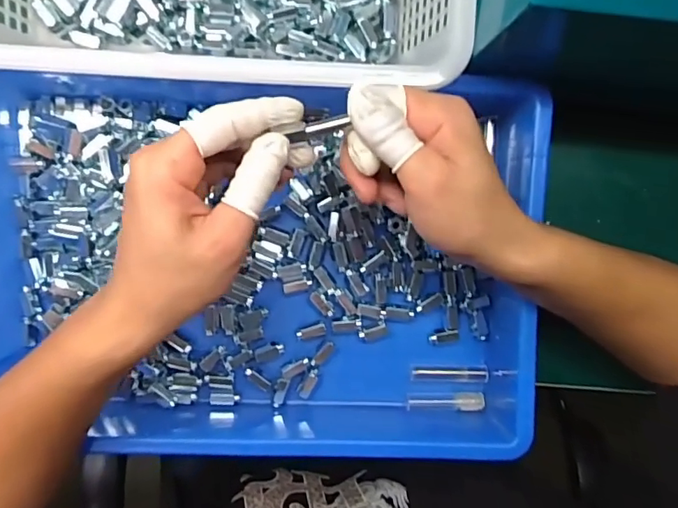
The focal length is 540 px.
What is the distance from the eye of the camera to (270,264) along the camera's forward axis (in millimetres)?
389

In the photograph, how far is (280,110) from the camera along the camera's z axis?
0.864ft

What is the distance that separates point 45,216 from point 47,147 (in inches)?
1.93

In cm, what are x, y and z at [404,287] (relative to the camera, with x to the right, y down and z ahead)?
(4.8, 2.5, 39.9)

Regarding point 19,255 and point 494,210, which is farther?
point 19,255

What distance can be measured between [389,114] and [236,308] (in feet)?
0.64

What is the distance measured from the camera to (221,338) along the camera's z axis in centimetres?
39.1

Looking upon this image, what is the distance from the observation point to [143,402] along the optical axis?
0.39m

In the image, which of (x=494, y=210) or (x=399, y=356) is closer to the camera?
(x=494, y=210)

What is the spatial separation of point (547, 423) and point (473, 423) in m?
0.28

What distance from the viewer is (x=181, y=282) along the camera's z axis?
0.25 metres

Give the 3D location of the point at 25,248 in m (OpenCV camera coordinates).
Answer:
(-0.220, -0.004, 0.370)

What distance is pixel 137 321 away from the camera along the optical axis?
25.9cm

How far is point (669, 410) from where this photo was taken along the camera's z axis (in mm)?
378

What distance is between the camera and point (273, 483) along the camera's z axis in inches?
16.08

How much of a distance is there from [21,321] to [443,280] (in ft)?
1.00

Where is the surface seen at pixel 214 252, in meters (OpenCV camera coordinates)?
(-0.058, 0.000, 0.250)

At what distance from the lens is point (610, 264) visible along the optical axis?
308 mm

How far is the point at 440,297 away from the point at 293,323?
11.1 cm

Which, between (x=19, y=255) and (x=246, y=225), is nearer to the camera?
(x=246, y=225)
